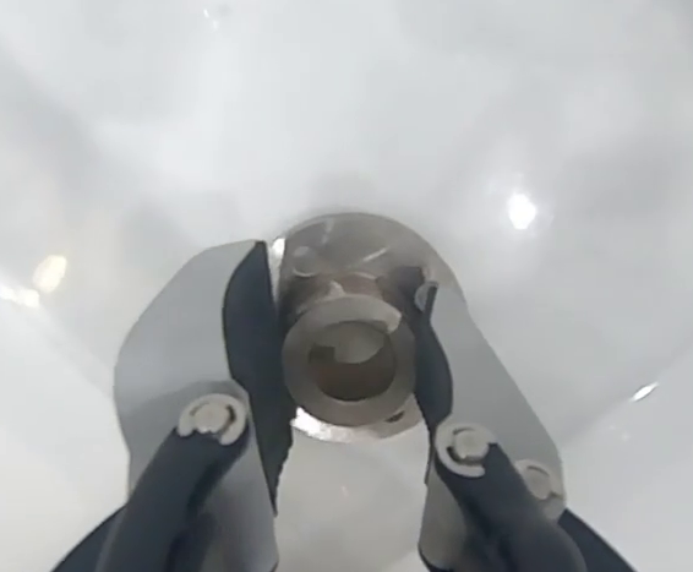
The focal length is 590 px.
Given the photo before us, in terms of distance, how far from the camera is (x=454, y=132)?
0.135m

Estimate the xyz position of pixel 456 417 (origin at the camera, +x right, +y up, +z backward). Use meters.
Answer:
(0.018, -0.022, -0.100)

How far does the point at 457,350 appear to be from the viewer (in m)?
0.114

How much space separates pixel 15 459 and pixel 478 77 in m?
0.146

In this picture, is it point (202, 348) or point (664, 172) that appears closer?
point (202, 348)

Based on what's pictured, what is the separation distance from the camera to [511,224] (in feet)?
0.465

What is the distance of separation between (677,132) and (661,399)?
2.66 inches

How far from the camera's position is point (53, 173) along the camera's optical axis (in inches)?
5.05

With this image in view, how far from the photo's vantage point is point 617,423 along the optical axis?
15.8 cm

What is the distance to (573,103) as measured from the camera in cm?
13.5

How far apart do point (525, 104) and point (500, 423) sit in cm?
7.3

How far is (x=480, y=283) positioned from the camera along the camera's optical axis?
14.5 centimetres

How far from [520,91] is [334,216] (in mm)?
49

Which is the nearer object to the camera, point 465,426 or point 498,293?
point 465,426

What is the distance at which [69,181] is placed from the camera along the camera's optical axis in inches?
5.08

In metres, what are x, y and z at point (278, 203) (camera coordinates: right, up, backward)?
(-0.016, 0.019, -0.135)

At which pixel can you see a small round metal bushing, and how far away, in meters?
(342, 371), 0.134 meters

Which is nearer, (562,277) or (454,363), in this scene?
(454,363)
